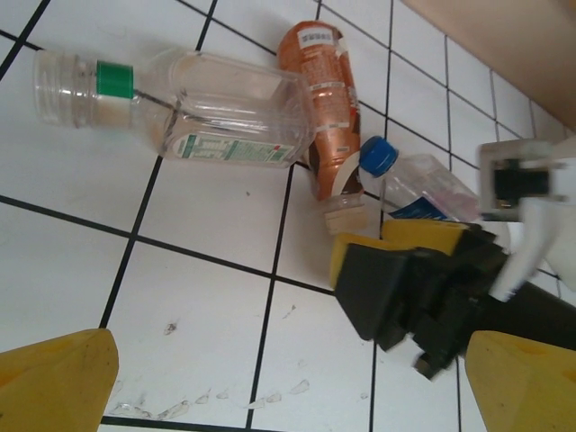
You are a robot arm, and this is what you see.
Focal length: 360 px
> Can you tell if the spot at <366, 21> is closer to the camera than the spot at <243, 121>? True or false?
false
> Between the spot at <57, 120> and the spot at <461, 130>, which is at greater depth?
When the spot at <57, 120> and the spot at <461, 130> are compared by camera distance, the farther is the spot at <461, 130>.
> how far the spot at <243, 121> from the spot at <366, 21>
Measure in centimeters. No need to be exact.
The spot at <243, 121> and the spot at <366, 21> sit about 28 centimetres from each other.
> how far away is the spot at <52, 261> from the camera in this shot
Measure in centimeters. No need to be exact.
The spot at <52, 261> sits 20 centimetres from the camera.
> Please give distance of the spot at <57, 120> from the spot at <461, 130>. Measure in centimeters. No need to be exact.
The actual distance between the spot at <57, 120> and the spot at <461, 130> is close to 43 centimetres.
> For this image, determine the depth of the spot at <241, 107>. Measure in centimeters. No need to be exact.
From the viewpoint of this photo, the spot at <241, 107> is 22 centimetres away.
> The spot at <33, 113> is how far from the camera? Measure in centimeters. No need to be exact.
Looking through the camera, the spot at <33, 113> is about 21 centimetres away.
